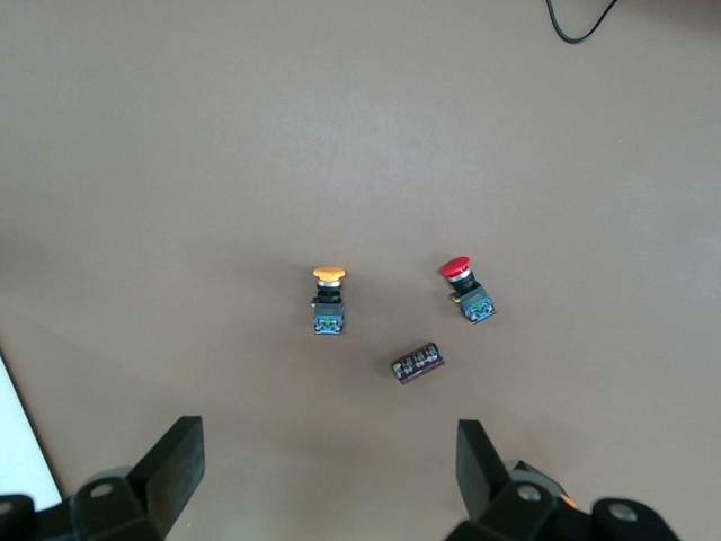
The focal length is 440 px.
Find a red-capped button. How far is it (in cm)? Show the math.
Position in the image: (456, 265)
Opposite edges: (443, 274), (469, 259)
Span in the image = √((469 − 443)² + (274 − 259)²) = 30 px
Real span ≈ 3.7 cm
Distance from the camera = focal length × real span / span in the image = 440 × 3.7 / 30 = 54.3 cm
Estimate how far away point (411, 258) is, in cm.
54.7
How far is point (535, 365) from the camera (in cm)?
56.7
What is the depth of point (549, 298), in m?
0.553
